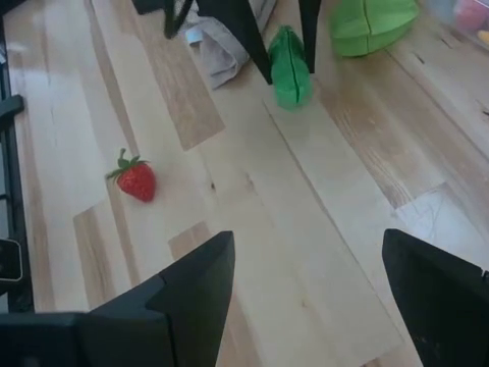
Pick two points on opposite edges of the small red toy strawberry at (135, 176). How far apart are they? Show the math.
Physical size ≈ 3.6 cm
Opposite edges: (118, 167), (155, 186)
Apparent size = √((155 − 118)² + (186 − 167)²) = 42 px
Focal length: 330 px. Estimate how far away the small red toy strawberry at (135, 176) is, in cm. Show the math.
Depth = focal length × physical size ÷ apparent size = 330 × 3.6 ÷ 42 = 28.3 cm
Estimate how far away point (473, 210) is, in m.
0.23
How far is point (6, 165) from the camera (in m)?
0.38
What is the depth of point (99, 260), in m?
0.30
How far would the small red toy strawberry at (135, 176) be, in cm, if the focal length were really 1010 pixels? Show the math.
Depth = focal length × physical size ÷ apparent size = 1010 × 3.6 ÷ 42 = 86.6 cm
